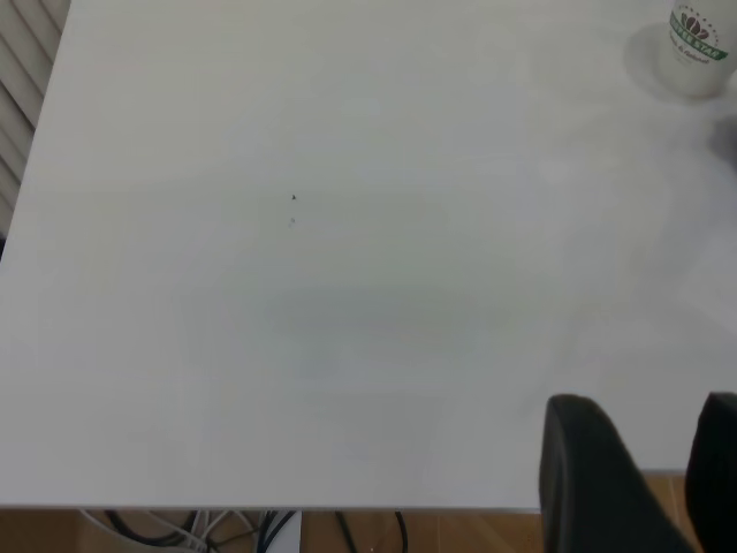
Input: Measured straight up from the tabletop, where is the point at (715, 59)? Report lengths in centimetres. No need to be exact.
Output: 5
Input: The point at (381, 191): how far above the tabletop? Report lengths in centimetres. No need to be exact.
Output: 0
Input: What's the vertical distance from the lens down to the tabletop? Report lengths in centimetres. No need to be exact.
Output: 48
